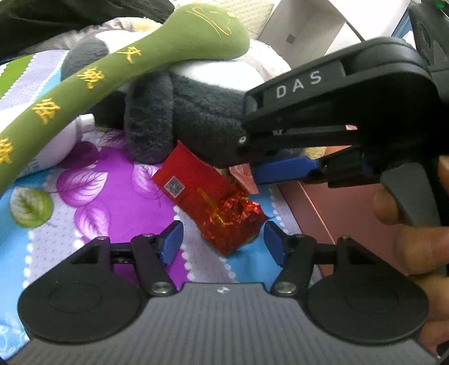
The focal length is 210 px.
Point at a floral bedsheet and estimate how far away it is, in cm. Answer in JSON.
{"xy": [121, 179], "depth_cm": 16.8}
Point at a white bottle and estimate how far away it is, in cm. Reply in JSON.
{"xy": [64, 140], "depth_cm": 13.1}
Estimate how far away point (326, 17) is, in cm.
137.3
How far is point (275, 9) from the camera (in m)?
1.43
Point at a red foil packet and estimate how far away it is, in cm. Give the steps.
Pixel: (204, 193)
Edges: (167, 158), (250, 240)
Apparent size = sqrt((250 - 167)^2 + (240 - 158)^2) = 117 px
Real size: about 9.9 cm
Depth = focal length * real size / apparent size = 210 * 9.9 / 117 = 17.8 cm
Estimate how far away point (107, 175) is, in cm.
16.3
